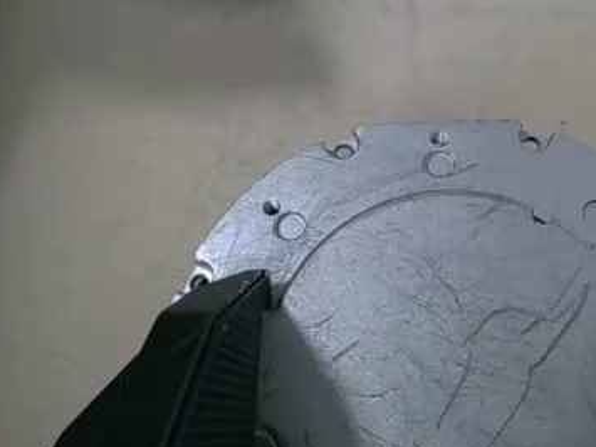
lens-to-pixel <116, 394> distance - 7 centimetres
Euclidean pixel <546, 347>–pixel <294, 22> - 12 centimetres
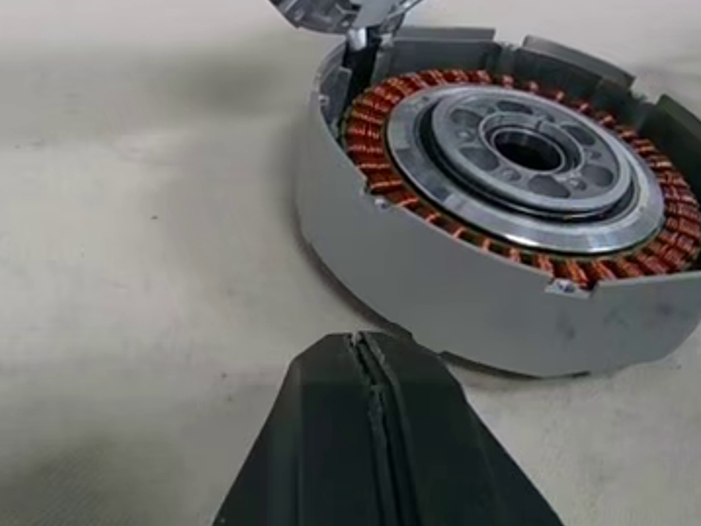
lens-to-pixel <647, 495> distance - 13 centimetres
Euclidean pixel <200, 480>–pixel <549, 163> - 10 centimetres
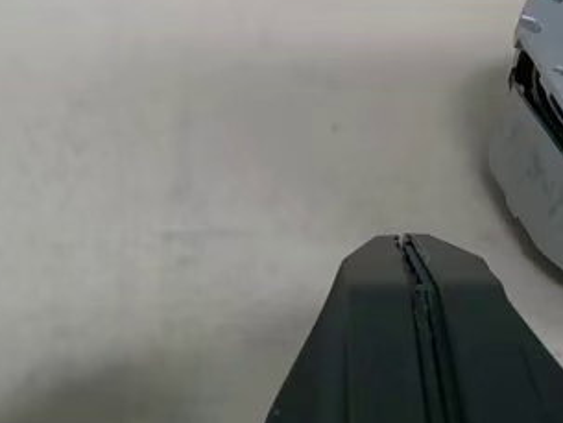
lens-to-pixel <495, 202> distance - 16 centimetres
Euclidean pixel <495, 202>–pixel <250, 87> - 7 centimetres
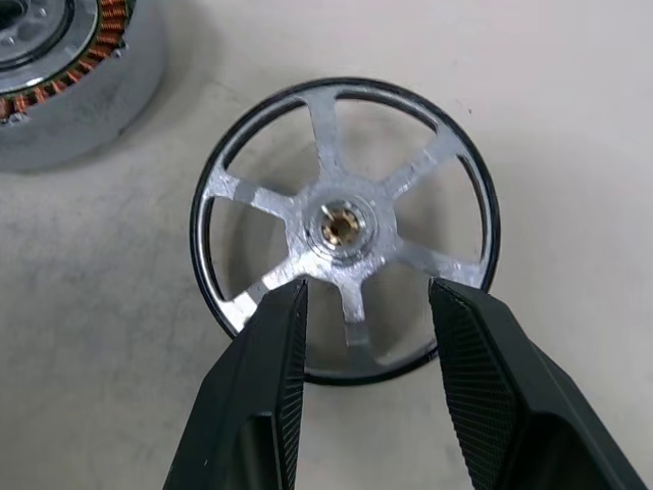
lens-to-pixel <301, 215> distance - 11 centimetres
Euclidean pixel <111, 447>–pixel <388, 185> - 11 centimetres
